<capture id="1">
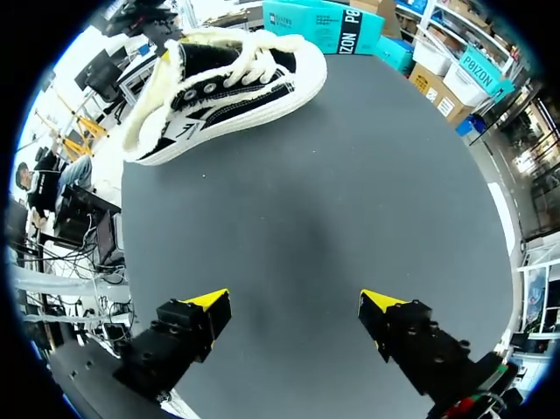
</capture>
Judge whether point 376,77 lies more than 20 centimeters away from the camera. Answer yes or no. Yes
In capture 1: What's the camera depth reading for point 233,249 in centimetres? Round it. About 19 centimeters from the camera.
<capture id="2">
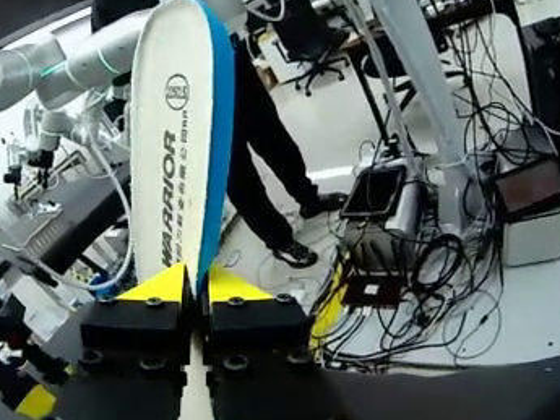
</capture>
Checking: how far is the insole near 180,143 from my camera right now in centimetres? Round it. Looks like 11 centimeters.
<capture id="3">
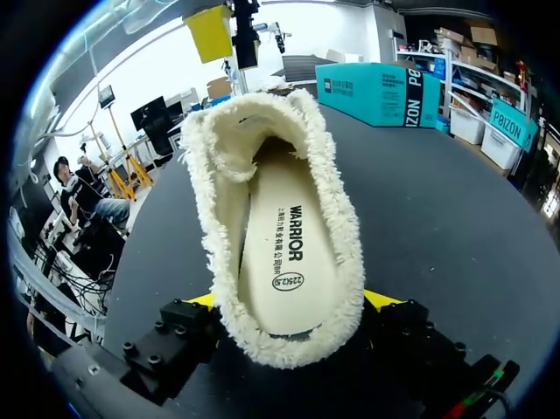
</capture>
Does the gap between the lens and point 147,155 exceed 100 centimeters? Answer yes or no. Yes
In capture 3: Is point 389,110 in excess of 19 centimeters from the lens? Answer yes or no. Yes
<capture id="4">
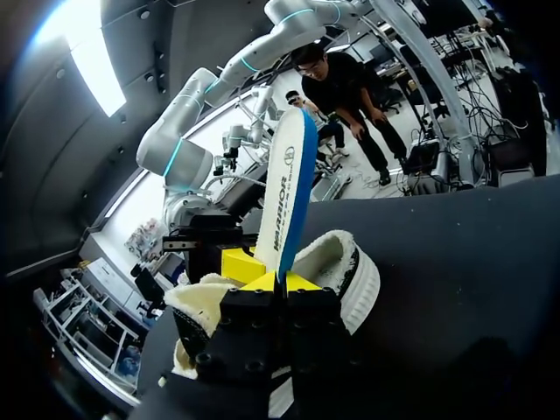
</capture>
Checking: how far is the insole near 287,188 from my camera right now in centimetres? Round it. It's roughly 10 centimeters from the lens.
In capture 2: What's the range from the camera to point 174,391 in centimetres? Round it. Roughly 7 centimeters.
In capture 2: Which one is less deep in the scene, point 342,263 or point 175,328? Going with point 175,328.
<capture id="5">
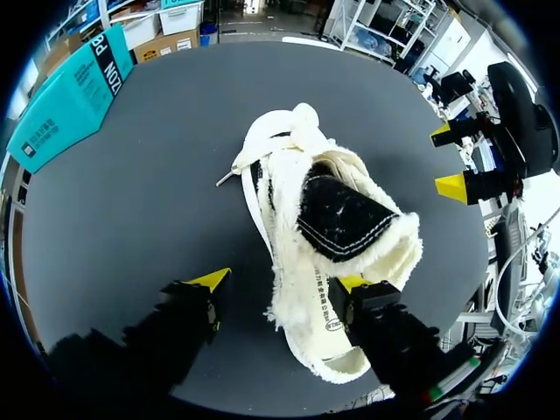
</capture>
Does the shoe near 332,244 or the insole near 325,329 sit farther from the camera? The insole lies farther out.
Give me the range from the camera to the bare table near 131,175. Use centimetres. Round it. 17 centimeters from the camera.
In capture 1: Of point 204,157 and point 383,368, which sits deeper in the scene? Point 204,157, it's more distant.
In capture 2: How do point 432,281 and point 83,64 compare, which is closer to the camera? Pretty sure it's point 83,64.
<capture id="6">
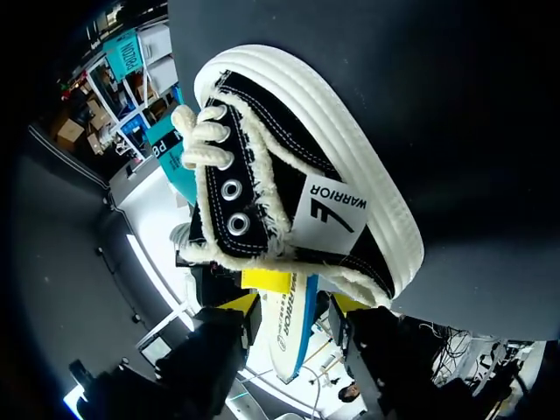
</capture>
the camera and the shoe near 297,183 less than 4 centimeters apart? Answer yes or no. No
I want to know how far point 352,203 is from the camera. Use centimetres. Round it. Point 352,203 sits about 9 centimeters away.
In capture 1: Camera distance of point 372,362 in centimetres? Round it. Estimated at 16 centimeters.
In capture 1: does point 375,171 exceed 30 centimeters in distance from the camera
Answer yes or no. No
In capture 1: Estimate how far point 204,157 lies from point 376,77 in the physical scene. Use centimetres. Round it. It's about 41 centimeters.
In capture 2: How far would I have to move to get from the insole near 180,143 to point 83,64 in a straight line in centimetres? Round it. Around 51 centimeters.
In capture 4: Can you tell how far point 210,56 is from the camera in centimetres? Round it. The camera is 283 centimeters from point 210,56.
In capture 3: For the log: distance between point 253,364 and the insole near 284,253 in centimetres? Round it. Roughly 7 centimeters.
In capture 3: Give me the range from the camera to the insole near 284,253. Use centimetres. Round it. Its depth is about 10 centimeters.
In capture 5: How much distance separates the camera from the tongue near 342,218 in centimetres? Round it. 7 centimeters from the camera.
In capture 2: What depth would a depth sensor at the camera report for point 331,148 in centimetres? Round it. Its depth is about 236 centimeters.
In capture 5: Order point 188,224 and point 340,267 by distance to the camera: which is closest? It looks like point 340,267 is nearer.
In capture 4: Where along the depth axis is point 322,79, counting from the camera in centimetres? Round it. 91 centimeters, roughly.
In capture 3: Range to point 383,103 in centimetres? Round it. Looks like 28 centimeters.
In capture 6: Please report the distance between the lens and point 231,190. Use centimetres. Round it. About 9 centimeters.
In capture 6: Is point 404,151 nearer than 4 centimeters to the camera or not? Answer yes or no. No
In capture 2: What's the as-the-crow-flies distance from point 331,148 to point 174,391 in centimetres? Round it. Around 237 centimeters, point to point.
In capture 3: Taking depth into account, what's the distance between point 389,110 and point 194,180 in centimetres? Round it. 39 centimeters or so.
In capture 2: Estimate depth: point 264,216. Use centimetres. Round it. I'd say 154 centimeters.
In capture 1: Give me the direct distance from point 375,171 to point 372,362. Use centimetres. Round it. Around 25 centimeters, point to point.
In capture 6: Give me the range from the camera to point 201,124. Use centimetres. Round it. 9 centimeters.
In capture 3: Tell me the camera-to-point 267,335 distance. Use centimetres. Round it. About 6 centimeters.
